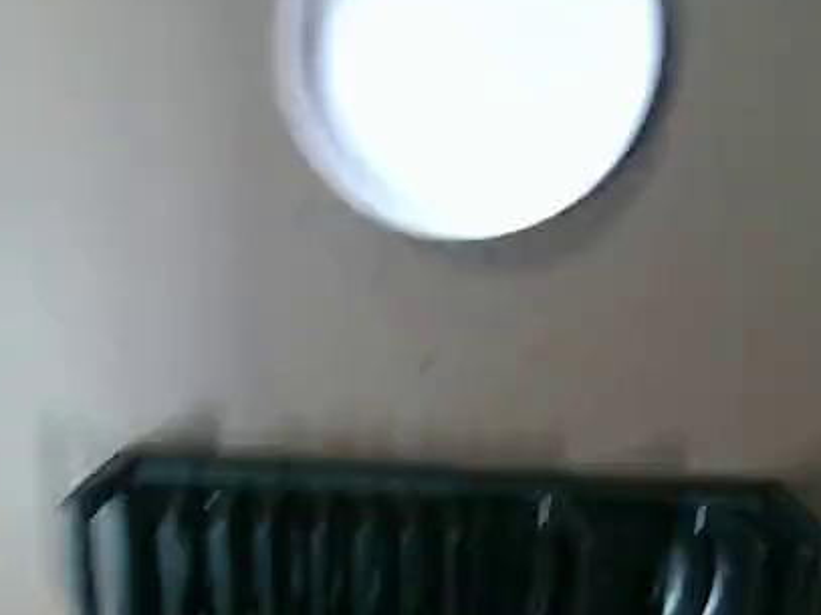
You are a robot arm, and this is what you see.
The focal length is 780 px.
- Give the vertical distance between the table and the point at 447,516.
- about 33 mm
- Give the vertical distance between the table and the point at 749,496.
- about 17 mm
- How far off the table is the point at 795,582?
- about 66 mm
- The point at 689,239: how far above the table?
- about 0 mm
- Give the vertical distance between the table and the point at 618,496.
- about 19 mm
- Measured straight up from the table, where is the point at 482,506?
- about 24 mm
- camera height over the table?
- about 439 mm
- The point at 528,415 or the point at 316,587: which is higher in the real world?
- the point at 316,587
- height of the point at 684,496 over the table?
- about 16 mm
